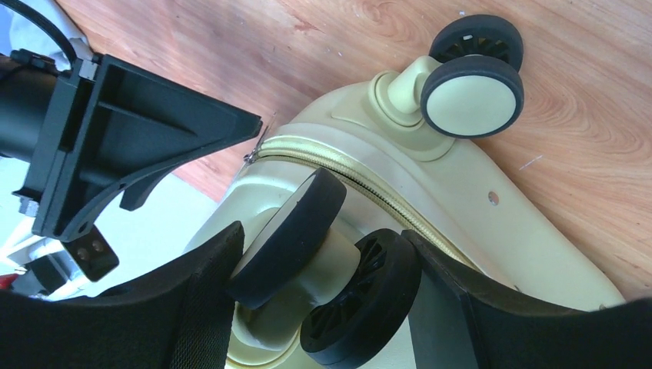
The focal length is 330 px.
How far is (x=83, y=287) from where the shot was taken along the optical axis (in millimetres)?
218

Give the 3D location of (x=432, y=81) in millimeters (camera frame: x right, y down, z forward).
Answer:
(55, -58, 181)

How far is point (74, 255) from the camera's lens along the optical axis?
216 millimetres

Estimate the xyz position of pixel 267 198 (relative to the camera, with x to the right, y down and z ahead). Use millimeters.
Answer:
(-35, 6, 179)

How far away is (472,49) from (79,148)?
0.222 meters

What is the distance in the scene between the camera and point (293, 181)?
6.87 inches

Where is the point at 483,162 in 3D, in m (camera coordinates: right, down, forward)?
(0.107, -0.018, 0.234)

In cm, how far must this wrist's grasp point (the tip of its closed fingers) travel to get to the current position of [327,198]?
4.0

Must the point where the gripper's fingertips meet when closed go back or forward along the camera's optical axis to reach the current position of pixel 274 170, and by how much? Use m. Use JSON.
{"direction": "forward", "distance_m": 0.033}

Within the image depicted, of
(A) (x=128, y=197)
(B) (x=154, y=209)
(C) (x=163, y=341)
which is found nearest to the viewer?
(C) (x=163, y=341)

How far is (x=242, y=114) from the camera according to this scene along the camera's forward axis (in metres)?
0.191

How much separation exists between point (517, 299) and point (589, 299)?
23.7 cm

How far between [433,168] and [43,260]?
25.2 cm

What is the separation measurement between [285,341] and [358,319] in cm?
3.9

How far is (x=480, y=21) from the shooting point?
0.190 m

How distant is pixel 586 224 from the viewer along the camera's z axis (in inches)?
10.34

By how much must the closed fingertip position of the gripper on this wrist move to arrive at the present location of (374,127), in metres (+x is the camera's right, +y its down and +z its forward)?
(0.027, -0.056, 0.059)

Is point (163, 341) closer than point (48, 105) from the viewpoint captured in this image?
Yes

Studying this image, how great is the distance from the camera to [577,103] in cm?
20.2

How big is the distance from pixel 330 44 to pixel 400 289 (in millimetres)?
219

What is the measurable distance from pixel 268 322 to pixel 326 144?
95 millimetres

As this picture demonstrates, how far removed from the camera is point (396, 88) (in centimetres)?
21.3

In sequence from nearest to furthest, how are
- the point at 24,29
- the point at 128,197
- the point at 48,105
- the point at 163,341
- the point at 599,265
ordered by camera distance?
the point at 163,341
the point at 48,105
the point at 128,197
the point at 599,265
the point at 24,29

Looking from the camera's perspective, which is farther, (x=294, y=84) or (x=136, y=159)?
(x=294, y=84)

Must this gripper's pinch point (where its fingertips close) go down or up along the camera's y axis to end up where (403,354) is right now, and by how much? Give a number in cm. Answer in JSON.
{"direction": "down", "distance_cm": 6.4}

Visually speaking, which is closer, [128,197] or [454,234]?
[454,234]

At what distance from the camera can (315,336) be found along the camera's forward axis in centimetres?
11.0
